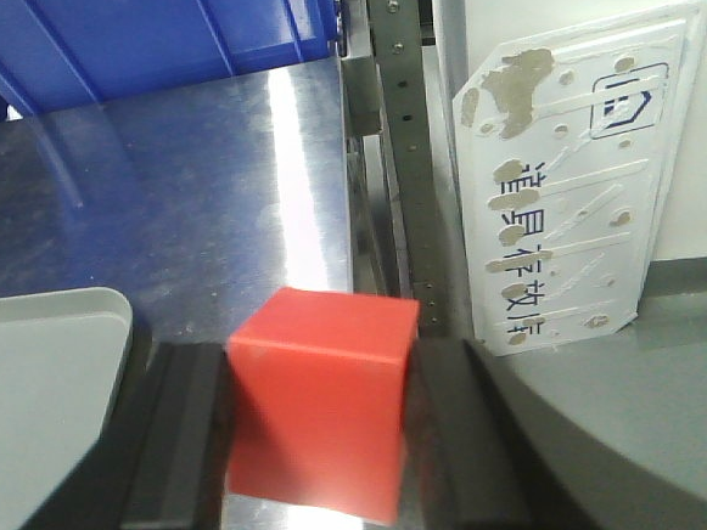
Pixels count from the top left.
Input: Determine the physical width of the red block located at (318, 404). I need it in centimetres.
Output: Roughly 3.1 centimetres.
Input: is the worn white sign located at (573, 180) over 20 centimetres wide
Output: Yes.
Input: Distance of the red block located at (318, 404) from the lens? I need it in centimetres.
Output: Around 11.0 centimetres.
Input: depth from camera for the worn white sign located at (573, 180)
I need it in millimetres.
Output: I'd estimate 878 millimetres.
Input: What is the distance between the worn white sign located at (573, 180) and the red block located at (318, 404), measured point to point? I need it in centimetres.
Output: Just about 85.4 centimetres.
